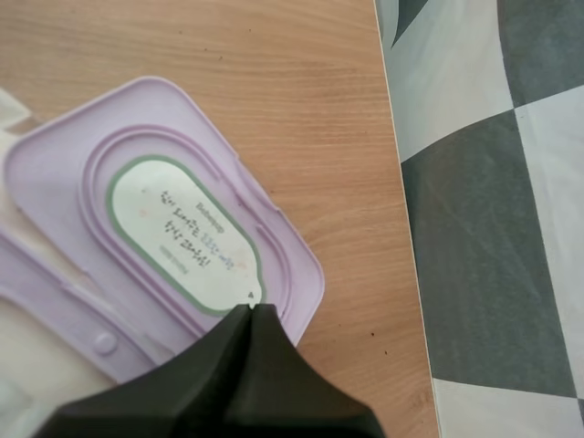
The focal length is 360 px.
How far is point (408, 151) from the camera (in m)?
0.250
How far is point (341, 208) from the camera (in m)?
0.220
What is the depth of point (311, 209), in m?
0.210
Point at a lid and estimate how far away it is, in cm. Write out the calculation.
Position in the image: (130, 182)
Edges: (101, 289), (244, 167)
Size in the image = sqrt((244 - 101)^2 + (289 - 167)^2) = 188 px
True size: about 8.8 cm
Depth = focal length * true size / size in the image = 360 * 8.8 / 188 = 16.9 cm
